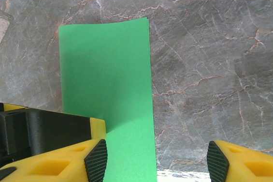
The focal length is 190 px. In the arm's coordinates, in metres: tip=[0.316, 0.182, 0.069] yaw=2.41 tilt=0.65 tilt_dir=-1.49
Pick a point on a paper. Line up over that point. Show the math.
Paper: pixel (106, 73)
Spot straight below the gripper: (191, 122)
Offset right in the picture: about -0.082 m
Offset up in the picture: about 0.036 m
Picture right, in the arm's axes = (cos(yaw), sin(yaw)) = (cos(2.41), sin(2.41)) = (-0.744, 0.668)
Picture up, in the arm's axes = (-sin(yaw), cos(yaw)) = (-0.668, -0.744)
Move = offset right * picture right + offset up * picture up = -0.082 * (-0.744, 0.668) + 0.036 * (-0.668, -0.744) = (0.037, -0.082) m
Target = tip + move = (0.316, 0.182) + (0.037, -0.082) = (0.353, 0.100) m
Distance to move = sqrt(0.037^2 + (-0.082)^2) = 0.090 m
Lined up before moving (within 0.02 m)? 0.090 >= 0.02, so no
